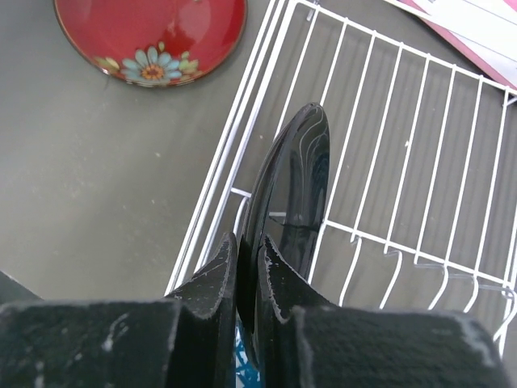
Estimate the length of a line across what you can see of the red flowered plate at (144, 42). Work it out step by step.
Physical size: about 13.3 cm
Opposite edges: (72, 43), (237, 43)
Size in the image = 237 - 72 = 165 px
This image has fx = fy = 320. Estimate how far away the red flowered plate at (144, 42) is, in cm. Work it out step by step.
Depth = focal length * physical size / size in the image = 320 * 13.3 / 165 = 25.8 cm
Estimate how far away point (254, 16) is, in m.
0.301
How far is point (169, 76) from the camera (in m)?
0.267
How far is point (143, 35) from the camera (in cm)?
27.3
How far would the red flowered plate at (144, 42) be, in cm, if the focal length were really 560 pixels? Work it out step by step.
Depth = focal length * physical size / size in the image = 560 * 13.3 / 165 = 45.1 cm
